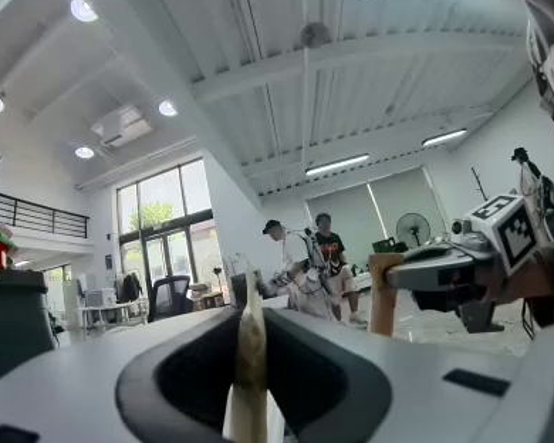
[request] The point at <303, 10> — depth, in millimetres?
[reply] 1127 mm.
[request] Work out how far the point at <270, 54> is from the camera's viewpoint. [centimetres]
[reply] 159.7 cm.
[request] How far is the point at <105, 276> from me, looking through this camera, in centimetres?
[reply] 529.8 cm.
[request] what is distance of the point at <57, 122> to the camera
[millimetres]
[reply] 3697 mm.
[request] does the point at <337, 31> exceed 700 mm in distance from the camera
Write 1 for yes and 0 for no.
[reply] 1
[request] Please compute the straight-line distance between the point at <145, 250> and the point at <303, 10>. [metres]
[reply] 6.427 m.
